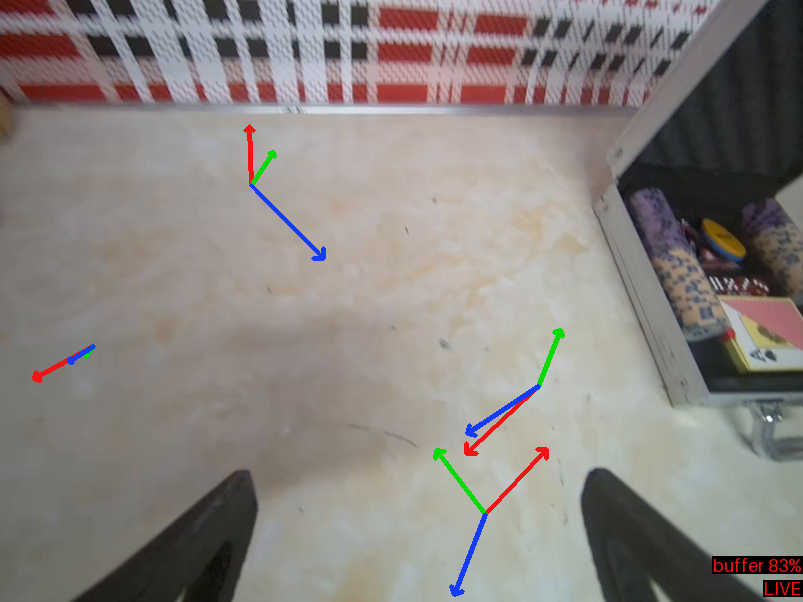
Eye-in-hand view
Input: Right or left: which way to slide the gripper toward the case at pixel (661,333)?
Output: right
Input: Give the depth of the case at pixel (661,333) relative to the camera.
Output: approx. 27.9 centimeters
